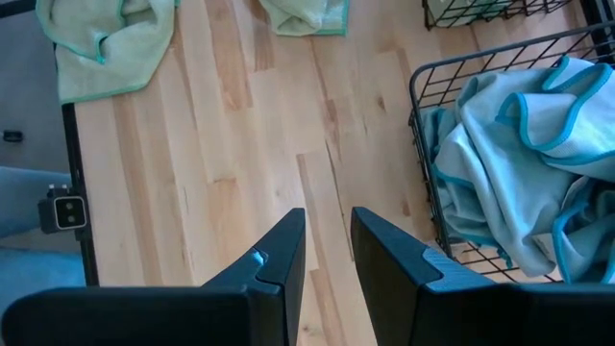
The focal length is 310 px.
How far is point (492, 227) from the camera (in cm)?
28.5
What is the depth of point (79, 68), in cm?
46.1
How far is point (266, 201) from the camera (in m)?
0.43
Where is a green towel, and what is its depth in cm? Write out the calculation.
Location: (300, 17)
Edges: (269, 18), (346, 18)
Size in the image = 346 - 269 = 77 px
Actual size ~ 10.8 cm
Depth = focal length * actual size / size in the image = 310 * 10.8 / 77 = 43.5 cm
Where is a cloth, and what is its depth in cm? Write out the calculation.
Location: (517, 139)
Edges: (517, 71), (517, 262)
Size in the image = 262 - 71 = 191 px
Actual size ~ 18.7 cm
Depth = focal length * actual size / size in the image = 310 * 18.7 / 191 = 30.4 cm
